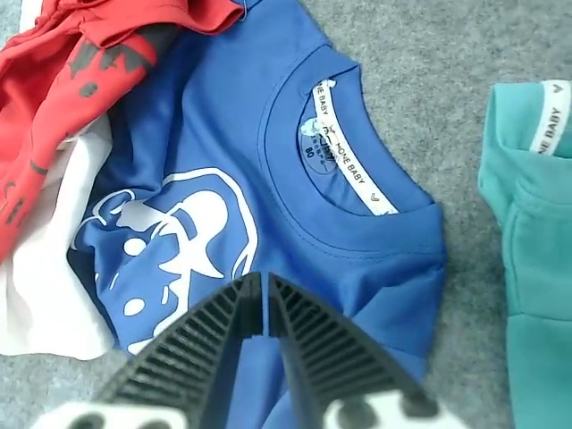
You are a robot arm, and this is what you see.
Which is at a greater distance from the camera, the white shirt at pixel (54,295) or the spot at pixel (217,50)?
the spot at pixel (217,50)

depth of the blue shirt at pixel (267,135)
(Unit: cm)
24.0 cm

Would you say the spot at pixel (338,302) or the spot at pixel (219,218) is farther from the camera?
the spot at pixel (219,218)

Estimate the distance from the camera to the red shirt at pixel (79,71). (Unit: cm)
22.7 cm

